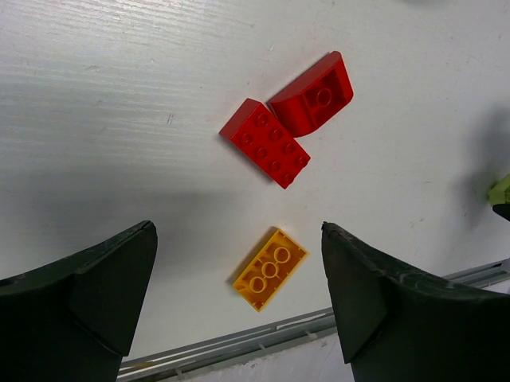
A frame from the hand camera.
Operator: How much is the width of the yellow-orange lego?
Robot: I'd put it at 0.033 m.
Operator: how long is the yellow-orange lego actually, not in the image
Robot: I'd guess 0.064 m.
